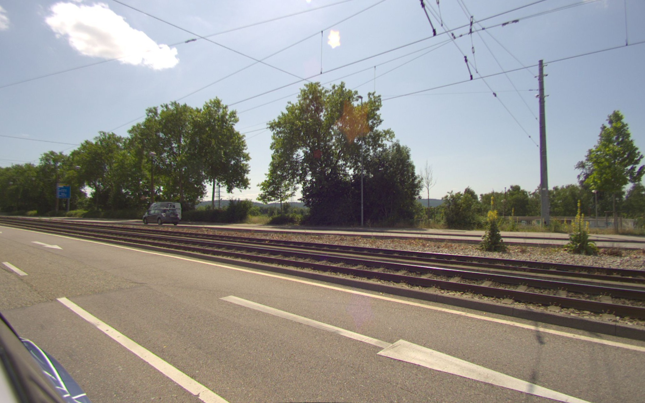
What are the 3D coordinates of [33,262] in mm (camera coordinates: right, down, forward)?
(-8114, 1714, 9574)

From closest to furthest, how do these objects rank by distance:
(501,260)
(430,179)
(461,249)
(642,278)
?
1. (642,278)
2. (501,260)
3. (461,249)
4. (430,179)

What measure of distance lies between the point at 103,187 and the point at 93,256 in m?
75.7

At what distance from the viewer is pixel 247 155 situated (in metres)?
47.4

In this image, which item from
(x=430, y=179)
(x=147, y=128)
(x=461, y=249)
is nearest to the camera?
(x=461, y=249)

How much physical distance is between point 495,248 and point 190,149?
40236 millimetres

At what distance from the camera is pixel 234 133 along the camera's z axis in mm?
47237

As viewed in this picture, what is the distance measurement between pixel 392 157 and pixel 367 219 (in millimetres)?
6846

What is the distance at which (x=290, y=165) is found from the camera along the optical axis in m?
33.5

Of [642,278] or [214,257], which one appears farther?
[214,257]

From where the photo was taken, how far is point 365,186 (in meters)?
32.9

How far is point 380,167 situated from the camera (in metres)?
30.6

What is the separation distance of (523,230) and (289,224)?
73.3 feet

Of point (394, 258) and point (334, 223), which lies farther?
point (334, 223)

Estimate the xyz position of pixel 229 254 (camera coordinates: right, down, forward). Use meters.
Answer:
(-2.99, 1.79, 11.34)

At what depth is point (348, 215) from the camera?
3240 centimetres

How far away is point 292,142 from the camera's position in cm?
3110

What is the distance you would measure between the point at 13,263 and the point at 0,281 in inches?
124

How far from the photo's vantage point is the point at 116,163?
60644 mm

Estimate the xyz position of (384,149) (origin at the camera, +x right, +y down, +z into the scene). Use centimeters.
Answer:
(629, -464, 3127)

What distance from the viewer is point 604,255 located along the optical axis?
11.0m

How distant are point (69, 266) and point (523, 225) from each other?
90.9ft
